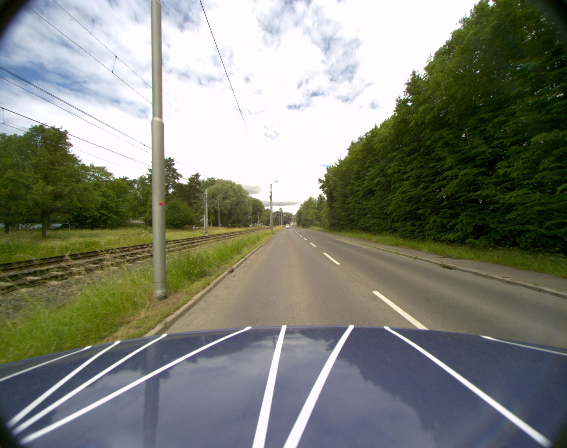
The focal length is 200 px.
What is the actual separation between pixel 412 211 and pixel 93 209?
30.8 metres

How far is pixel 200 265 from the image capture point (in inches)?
235

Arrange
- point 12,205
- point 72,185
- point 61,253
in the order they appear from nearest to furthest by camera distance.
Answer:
point 61,253 < point 12,205 < point 72,185

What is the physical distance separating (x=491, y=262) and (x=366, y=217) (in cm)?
1634

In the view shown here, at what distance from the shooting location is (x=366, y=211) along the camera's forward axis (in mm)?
23086

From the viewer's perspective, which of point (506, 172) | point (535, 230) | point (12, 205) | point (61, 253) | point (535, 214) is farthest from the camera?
point (12, 205)

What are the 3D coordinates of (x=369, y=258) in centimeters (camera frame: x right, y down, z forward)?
(415, 155, 977)

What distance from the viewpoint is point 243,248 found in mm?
12226

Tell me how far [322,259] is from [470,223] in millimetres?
8064

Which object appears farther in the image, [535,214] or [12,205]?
[12,205]

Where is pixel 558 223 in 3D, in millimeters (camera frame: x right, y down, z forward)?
(9616, -102, 6989)

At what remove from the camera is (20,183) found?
608 inches

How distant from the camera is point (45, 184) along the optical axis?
16.5 m

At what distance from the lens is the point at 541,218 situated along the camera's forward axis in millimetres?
7399

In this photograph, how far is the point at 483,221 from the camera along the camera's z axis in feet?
32.0

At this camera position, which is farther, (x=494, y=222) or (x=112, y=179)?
(x=112, y=179)

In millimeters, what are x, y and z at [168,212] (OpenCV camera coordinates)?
(-24322, -2794, 41784)

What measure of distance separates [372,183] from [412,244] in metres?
10.2

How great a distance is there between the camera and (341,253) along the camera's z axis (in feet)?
36.7

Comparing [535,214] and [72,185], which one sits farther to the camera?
[72,185]

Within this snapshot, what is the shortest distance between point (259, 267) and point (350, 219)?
23.0 metres

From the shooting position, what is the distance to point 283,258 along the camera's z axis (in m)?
9.70

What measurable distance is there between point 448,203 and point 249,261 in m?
11.7
